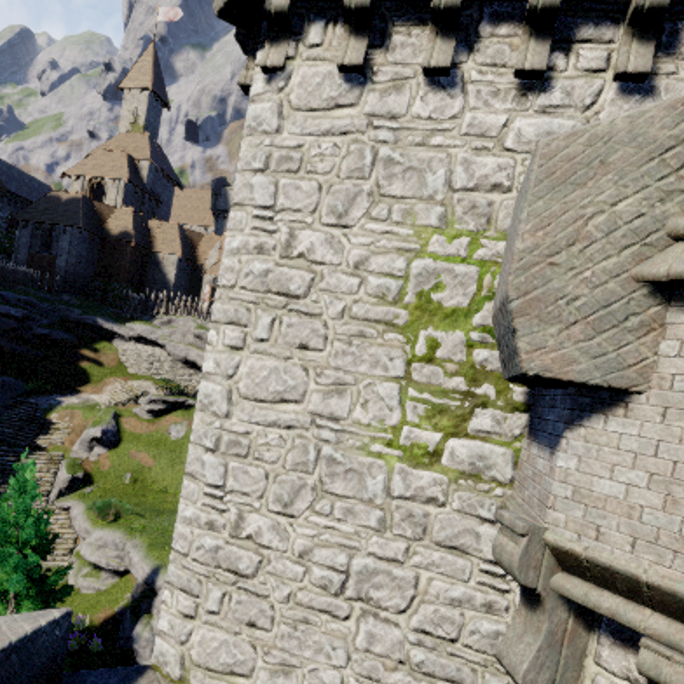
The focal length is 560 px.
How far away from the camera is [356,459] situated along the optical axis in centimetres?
673

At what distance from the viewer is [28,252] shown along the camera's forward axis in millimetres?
45404

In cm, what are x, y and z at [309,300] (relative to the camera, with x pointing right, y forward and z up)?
(-44, 704, 47)

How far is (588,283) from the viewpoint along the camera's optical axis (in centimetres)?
453

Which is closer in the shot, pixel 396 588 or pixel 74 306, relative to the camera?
pixel 396 588

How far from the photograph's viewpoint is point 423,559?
21.2 feet

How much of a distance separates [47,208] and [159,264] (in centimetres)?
1002

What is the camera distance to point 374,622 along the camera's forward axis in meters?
6.48

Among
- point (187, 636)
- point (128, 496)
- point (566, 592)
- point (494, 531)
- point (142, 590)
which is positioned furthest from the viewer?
point (128, 496)

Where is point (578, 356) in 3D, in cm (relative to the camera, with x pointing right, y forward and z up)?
(176, 448, -15)

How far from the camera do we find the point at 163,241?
50.4 metres

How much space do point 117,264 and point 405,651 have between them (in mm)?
46727

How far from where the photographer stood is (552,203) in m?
4.64

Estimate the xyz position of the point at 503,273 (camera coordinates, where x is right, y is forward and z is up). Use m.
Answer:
(1.41, 5.35, 0.58)

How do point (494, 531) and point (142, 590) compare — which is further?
point (142, 590)

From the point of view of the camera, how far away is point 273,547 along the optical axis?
22.2ft

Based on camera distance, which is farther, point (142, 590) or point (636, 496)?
point (142, 590)

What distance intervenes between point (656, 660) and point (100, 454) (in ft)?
101

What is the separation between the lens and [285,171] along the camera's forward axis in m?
7.27

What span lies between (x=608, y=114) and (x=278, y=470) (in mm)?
5387

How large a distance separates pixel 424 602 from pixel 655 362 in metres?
3.78

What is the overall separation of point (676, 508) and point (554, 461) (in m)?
1.04

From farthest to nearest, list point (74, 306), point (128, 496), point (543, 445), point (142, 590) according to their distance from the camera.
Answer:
point (74, 306) → point (128, 496) → point (142, 590) → point (543, 445)
